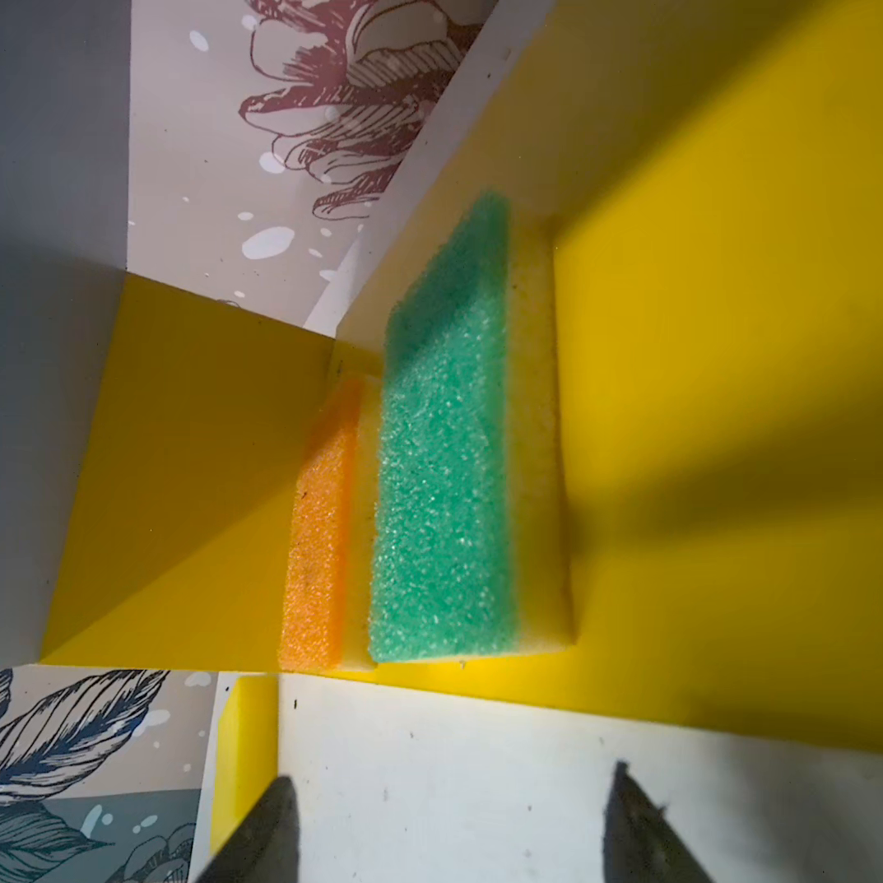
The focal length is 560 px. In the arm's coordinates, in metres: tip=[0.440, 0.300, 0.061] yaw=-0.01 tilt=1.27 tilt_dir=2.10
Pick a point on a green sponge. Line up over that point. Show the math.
Green sponge: pixel (447, 446)
Going straight down, the gripper lands at: (601, 801)
Error right in the picture: about -0.014 m
Error up in the picture: about 0.078 m
Picture right, in the arm's axes = (cos(yaw), sin(yaw)) = (cos(-0.01), sin(-0.01)) = (1.000, -0.010)
Picture up, in the arm's axes = (-sin(yaw), cos(yaw)) = (0.010, 1.000)
Move = error right * picture right + error up * picture up = -0.014 * (1.000, -0.010) + 0.078 * (0.010, 1.000) = (-0.013, 0.078) m
Target = tip + move = (0.440, 0.300) + (-0.013, 0.078) = (0.427, 0.378) m
Length of the move = sqrt((-0.013)^2 + 0.078^2) = 0.079 m
Lined up before moving (within 0.02 m)? 0.079 >= 0.02, so no
